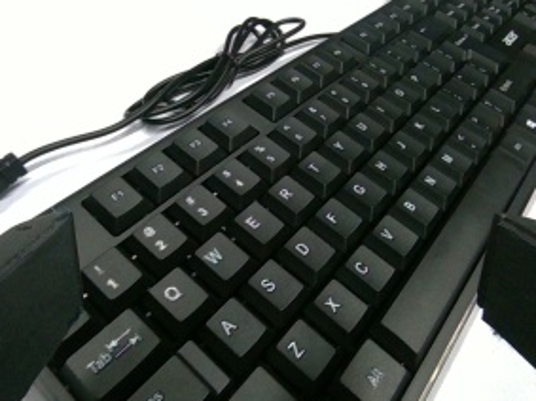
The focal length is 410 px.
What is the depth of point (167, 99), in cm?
20.0
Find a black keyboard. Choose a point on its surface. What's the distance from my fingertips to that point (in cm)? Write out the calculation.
Where the fingertips would meet: at (279, 221), depth ≈ 11.2 cm
Black keyboard: at (283, 233), depth ≈ 14.3 cm
Ahead = object depth − fingertip depth = 14.3 − 11.2 = 3.1 cm
Right of the fingertips ≈ 0.4 cm
Down from the fingertips ≈ 0.6 cm
Distance = √(ahead² + right² + down²) = √(3.1² + 0.4² + 0.6²) = 3.2 cm
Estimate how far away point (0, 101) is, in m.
0.19
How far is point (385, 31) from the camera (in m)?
0.24
